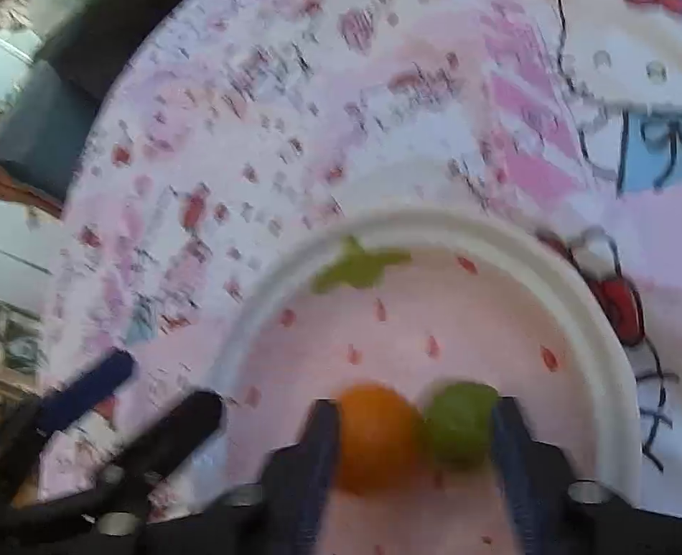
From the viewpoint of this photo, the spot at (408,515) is 6 inches away.
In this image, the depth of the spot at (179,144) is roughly 14 inches.
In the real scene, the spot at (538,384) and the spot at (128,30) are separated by 29 inches, point to point.
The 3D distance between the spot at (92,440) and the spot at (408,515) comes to 11 inches.
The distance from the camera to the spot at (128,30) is 22 inches.
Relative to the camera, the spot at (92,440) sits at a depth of 12 inches.
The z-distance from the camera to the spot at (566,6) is 7 inches.
